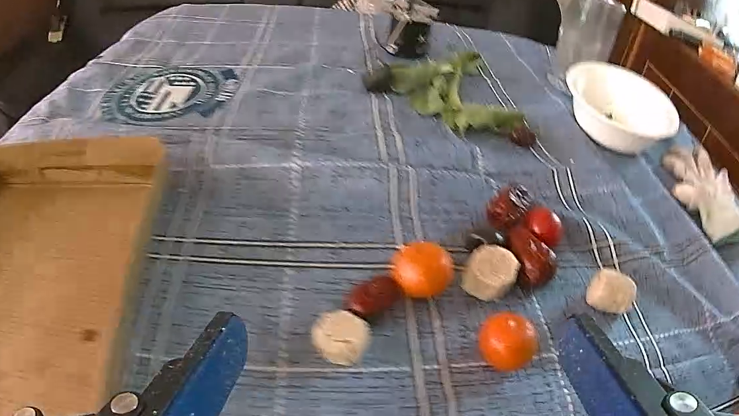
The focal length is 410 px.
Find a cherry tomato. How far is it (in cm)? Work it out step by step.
Location: (422, 267)
Opposite edges: (406, 245), (440, 292)
Span in the image = sqrt((440 - 406)^2 + (292 - 245)^2) = 58 px
Physical span: about 3.4 cm
Distance from the camera = focal length * physical span / span in the image = 410 * 3.4 / 58 = 24.0 cm
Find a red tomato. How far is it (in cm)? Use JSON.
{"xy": [543, 222], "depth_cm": 28.0}
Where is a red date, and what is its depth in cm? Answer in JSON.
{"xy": [536, 258], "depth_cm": 24.8}
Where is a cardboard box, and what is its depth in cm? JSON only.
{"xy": [57, 250], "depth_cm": 20.1}
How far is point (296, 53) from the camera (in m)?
0.48
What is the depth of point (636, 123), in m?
0.45
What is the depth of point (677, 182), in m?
0.40
